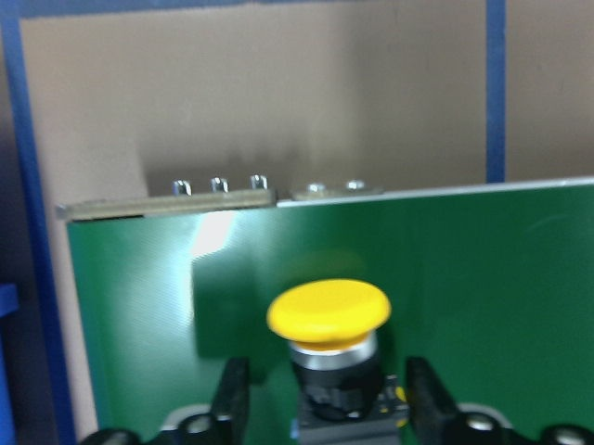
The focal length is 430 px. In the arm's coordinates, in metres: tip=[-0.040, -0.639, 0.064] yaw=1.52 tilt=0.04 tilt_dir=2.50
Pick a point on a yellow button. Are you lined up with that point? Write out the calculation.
Yellow button: pixel (327, 314)
Spot straight below the gripper: (332, 378)
Error right in the image ≈ -0.004 m
Error up in the image ≈ 0.033 m
Image right, in the arm's axes = (cos(yaw), sin(yaw)) = (cos(1.52), sin(1.52)) = (0.051, 0.999)
Image up, in the arm's axes = (-sin(yaw), cos(yaw)) = (-0.999, 0.051)
Move = error right × image right + error up × image up = -0.004 × (0.051, 0.999) + 0.033 × (-0.999, 0.051) = (-0.033, -0.002) m
Target = tip + move = (-0.040, -0.639) + (-0.033, -0.002) = (-0.073, -0.641) m
Length of the move = √((-0.033)² + (-0.002)²) = 0.033 m
Lined up (within 0.02 m)? 0.033 ≥ 0.02, so no
